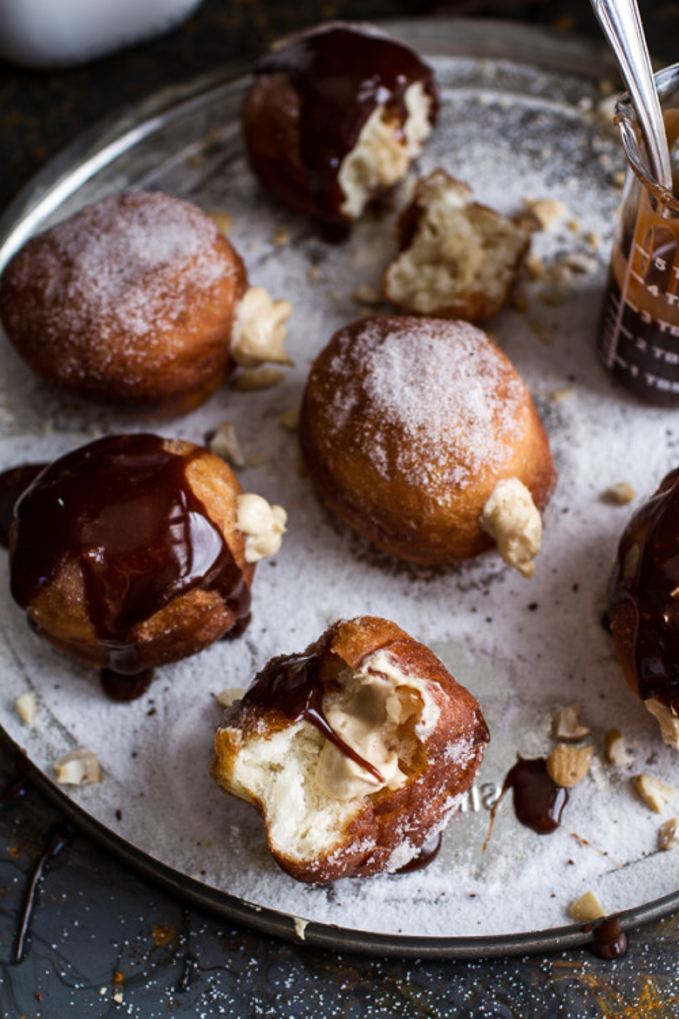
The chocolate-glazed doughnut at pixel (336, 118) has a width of 0.061 metres.
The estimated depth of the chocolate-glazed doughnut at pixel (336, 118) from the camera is 0.476 metres.
